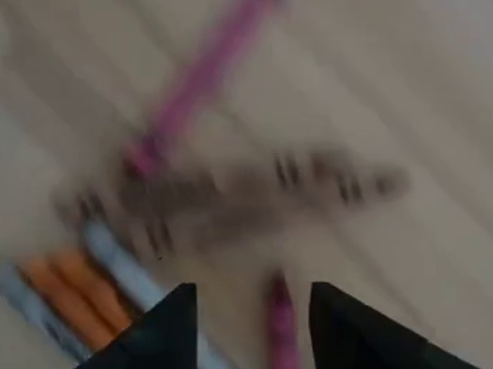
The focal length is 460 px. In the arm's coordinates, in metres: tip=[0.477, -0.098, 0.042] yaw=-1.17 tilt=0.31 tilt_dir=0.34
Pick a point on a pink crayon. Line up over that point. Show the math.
Pink crayon: at (282, 314)
Where the gripper would land: (243, 272)
Offset right in the image: about 0.012 m
Offset up in the image: about -0.013 m
Image right, in the arm's axes = (cos(yaw), sin(yaw)) = (cos(-1.17), sin(-1.17)) = (0.390, -0.921)
Image up, in the arm's axes = (-sin(yaw), cos(yaw)) = (0.921, 0.390)
Move = offset right * image right + offset up * image up = 0.012 * (0.390, -0.921) + (-0.013) * (0.921, 0.390) = (-0.007, -0.016) m
Goal = tip + move = (0.477, -0.098) + (-0.007, -0.016) = (0.470, -0.114) m
Length of the move = sqrt((-0.007)^2 + (-0.016)^2) = 0.017 m
Lined up to begin with (within 0.02 m)? 0.017 < 0.02, so yes
